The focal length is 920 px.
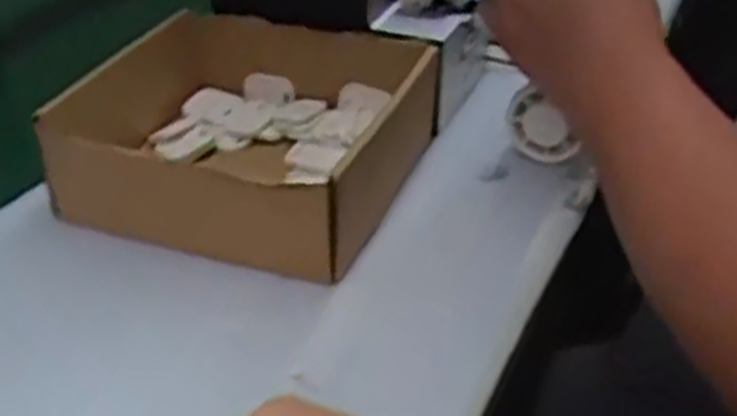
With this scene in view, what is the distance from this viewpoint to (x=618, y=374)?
1.913 feet

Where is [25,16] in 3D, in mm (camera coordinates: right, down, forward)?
(-392, -219, 1051)

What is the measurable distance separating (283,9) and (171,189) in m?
0.209

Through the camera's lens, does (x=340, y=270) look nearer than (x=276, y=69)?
Yes

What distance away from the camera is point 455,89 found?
0.710 m

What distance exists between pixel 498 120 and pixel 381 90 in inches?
3.42

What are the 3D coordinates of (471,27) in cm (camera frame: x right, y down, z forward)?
(7.9, -13.8, 70.4)

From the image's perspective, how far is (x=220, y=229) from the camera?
52.6cm

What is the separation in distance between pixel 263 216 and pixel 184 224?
56 millimetres

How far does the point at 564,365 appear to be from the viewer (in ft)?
1.898

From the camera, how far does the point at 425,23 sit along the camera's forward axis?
0.664 metres

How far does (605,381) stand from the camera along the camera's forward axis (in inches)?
22.77

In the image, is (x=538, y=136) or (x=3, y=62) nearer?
(x=538, y=136)

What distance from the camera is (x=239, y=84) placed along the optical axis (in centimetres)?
70.0

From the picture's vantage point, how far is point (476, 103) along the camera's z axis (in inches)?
27.19

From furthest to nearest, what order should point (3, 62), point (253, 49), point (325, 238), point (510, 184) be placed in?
point (3, 62)
point (253, 49)
point (510, 184)
point (325, 238)

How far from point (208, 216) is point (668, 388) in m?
0.309

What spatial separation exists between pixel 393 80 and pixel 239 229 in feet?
0.599

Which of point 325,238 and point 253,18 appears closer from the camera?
point 325,238

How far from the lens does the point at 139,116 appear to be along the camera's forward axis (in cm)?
68.0

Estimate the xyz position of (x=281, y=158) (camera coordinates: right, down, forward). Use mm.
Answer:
(-60, -34, 633)

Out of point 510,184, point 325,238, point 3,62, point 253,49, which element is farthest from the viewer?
point 3,62
